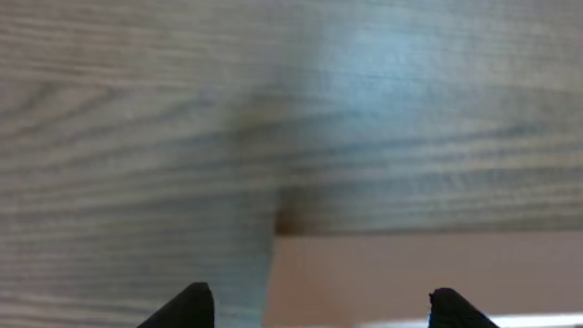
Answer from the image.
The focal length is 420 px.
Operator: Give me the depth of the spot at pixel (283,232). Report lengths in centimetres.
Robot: 24.3 centimetres
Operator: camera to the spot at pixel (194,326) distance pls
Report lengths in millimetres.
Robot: 84 millimetres
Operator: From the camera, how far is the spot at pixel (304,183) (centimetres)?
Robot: 23.9 centimetres
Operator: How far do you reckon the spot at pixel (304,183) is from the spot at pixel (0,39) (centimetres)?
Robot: 17.8 centimetres
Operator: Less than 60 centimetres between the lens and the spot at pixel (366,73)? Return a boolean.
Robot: true
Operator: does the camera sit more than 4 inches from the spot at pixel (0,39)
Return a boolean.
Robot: true
